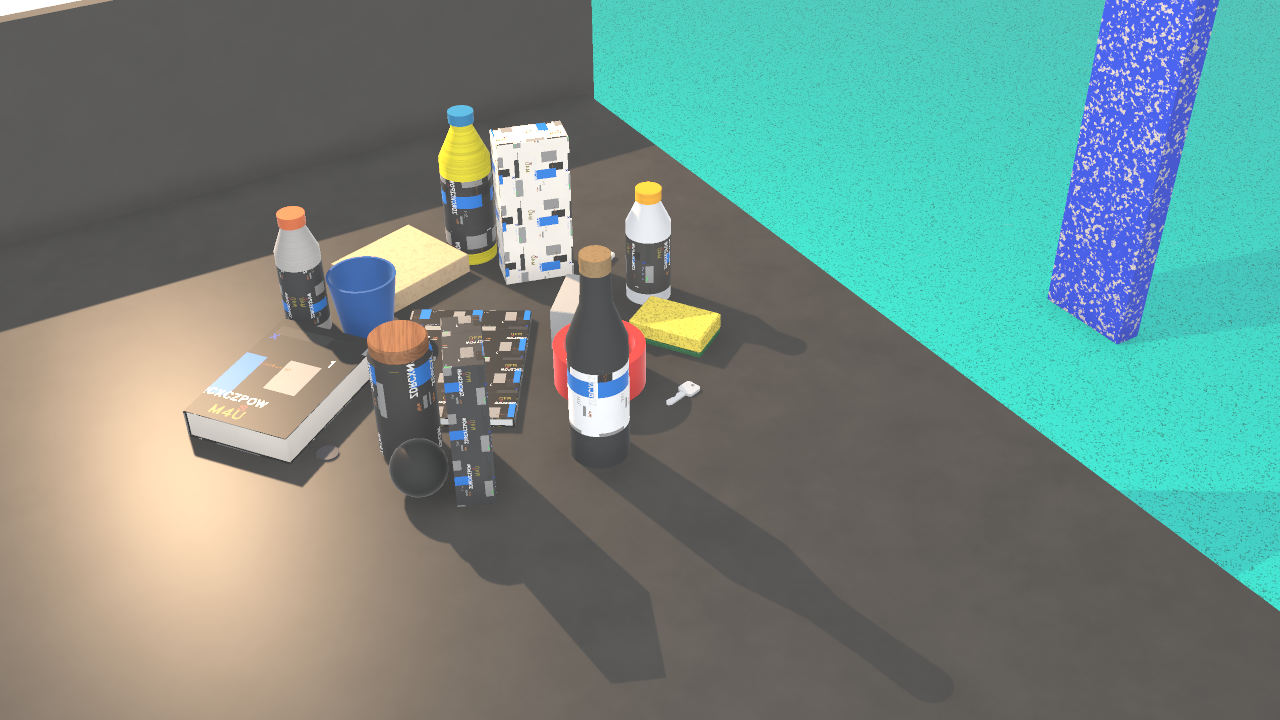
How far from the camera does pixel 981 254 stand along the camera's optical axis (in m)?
3.21

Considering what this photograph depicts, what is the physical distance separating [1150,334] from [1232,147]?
954mm

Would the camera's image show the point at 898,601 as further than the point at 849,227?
No

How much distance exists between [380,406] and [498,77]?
0.78 metres

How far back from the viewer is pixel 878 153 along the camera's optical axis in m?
3.62

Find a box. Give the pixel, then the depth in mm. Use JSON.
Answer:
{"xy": [468, 409], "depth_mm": 1291}

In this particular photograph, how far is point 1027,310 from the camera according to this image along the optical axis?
119.24 inches

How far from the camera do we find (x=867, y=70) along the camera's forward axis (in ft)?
13.21

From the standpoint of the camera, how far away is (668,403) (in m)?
1.48

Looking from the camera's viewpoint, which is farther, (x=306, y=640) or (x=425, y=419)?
(x=425, y=419)

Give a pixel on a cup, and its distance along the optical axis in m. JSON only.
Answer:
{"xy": [358, 302], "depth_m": 1.529}

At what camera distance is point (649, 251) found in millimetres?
1597

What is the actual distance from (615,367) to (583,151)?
0.68 metres

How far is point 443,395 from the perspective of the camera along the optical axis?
58.40 inches

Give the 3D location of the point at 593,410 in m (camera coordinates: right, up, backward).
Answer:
(-0.045, -0.049, -1.361)

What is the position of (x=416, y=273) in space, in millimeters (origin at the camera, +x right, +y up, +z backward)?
(-261, 101, -1652)

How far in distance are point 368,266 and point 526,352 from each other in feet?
0.67

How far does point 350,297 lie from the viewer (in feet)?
5.00

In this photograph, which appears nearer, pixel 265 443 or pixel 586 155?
pixel 265 443
